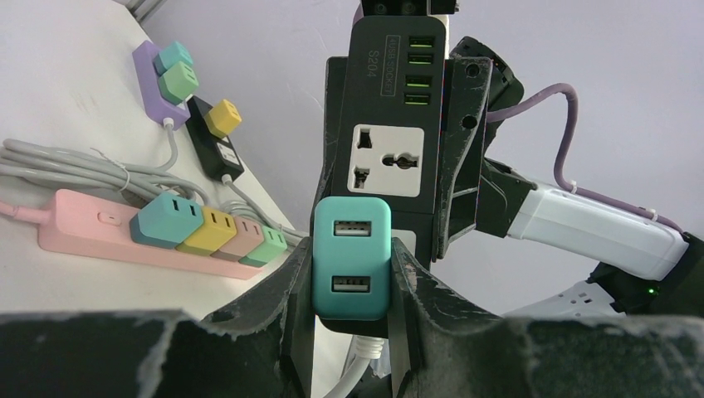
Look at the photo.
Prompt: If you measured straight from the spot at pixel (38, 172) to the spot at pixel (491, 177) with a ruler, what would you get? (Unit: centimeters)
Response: 35 centimeters or so.

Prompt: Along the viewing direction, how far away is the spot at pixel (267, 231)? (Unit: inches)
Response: The camera is 16 inches from the spot at pixel (267, 231).

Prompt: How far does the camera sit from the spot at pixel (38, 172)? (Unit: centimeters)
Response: Roughly 26 centimeters from the viewpoint.

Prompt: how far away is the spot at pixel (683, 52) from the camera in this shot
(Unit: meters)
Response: Approximately 0.59 meters.

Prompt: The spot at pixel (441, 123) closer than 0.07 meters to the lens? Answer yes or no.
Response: No

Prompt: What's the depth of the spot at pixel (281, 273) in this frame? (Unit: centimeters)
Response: Somewhere near 10 centimeters.

